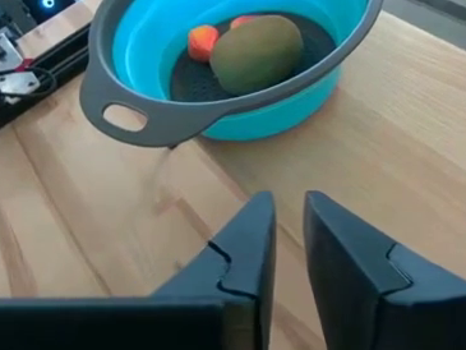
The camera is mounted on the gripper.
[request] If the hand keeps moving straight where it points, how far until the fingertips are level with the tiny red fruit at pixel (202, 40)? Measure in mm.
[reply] Roughly 253 millimetres
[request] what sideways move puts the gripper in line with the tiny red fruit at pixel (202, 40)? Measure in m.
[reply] 0.056 metres to the left
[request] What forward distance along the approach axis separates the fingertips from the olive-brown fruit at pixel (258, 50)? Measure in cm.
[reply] Roughly 19.8 centimetres
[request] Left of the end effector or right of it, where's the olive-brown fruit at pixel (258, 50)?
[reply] Left
